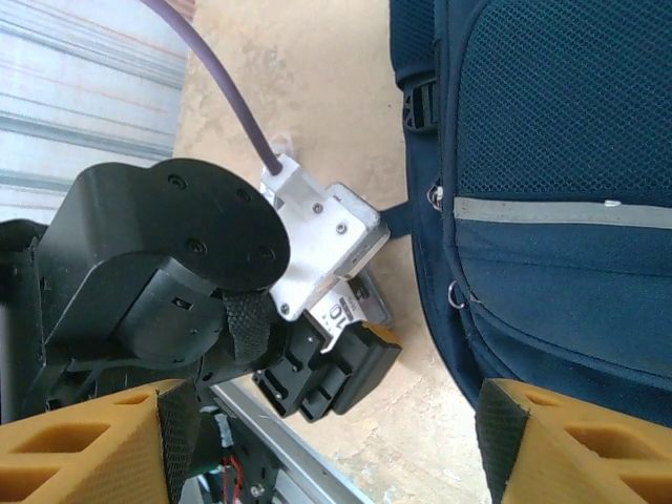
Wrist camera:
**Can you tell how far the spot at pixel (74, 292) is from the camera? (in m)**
0.116 m

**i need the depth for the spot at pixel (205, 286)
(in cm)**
12.7 cm

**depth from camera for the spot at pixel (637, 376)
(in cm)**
12.8 cm

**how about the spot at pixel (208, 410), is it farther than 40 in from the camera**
nope

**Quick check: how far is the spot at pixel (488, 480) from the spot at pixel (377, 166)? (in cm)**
26.0 cm

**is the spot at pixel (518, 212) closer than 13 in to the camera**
yep

